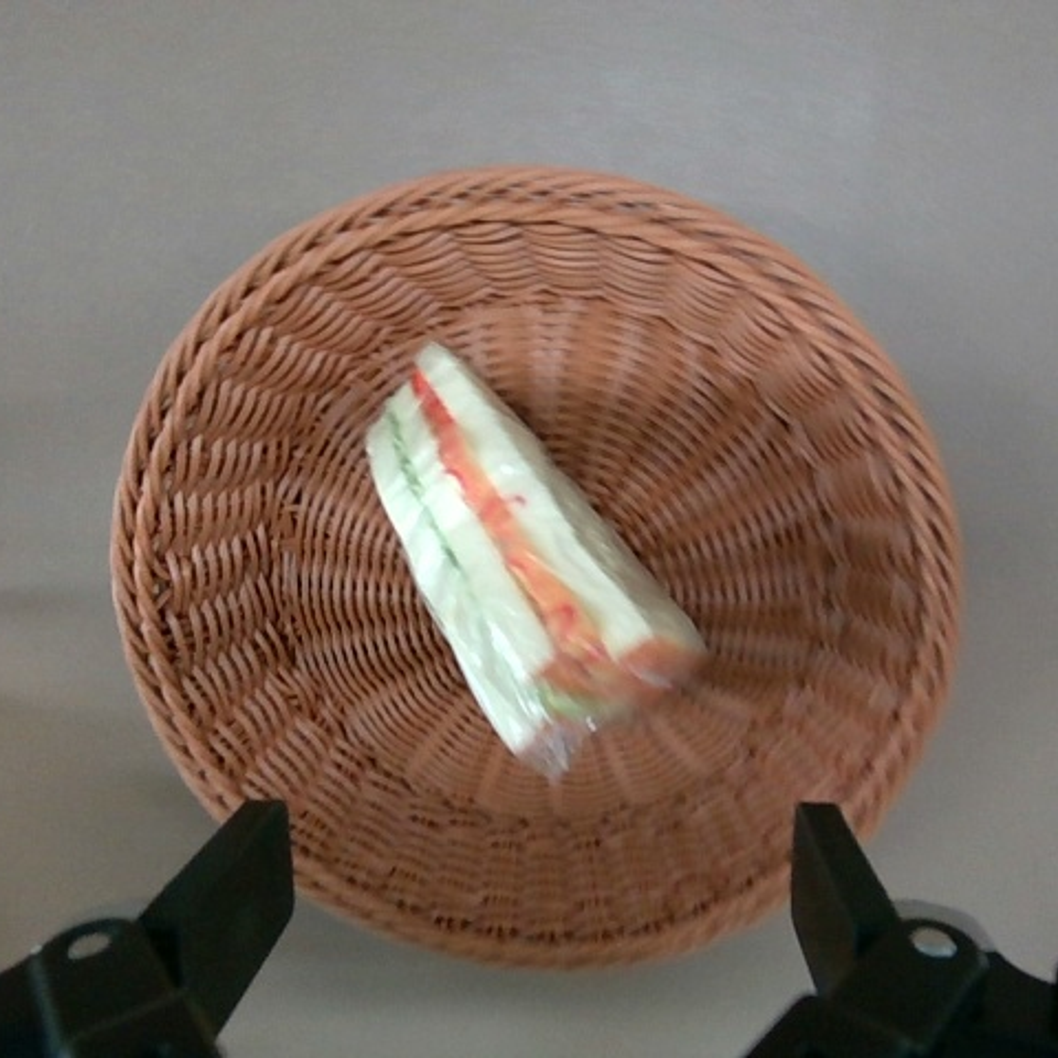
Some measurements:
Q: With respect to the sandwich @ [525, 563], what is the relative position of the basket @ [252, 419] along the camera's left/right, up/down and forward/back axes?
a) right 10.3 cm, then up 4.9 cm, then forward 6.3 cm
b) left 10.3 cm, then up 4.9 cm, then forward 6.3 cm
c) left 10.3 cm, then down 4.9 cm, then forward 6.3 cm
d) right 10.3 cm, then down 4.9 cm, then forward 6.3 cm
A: b) left 10.3 cm, then up 4.9 cm, then forward 6.3 cm
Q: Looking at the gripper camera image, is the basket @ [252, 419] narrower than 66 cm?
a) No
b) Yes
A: b) Yes
